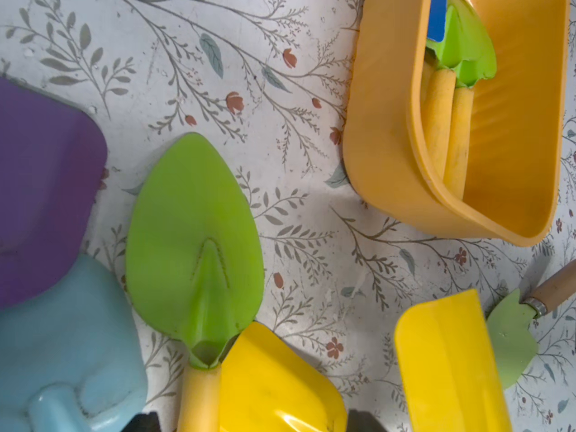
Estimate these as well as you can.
Operator: Moving the box seen at 519,125 away from the photo's centre by pulling: which side is the puller on, left or right?
Robot: Right
Operator: Suppose the image is cut down the middle and the two halves trade places. Would the green shovel seen at 195,247 then sit in the left-hand half?
Robot: No
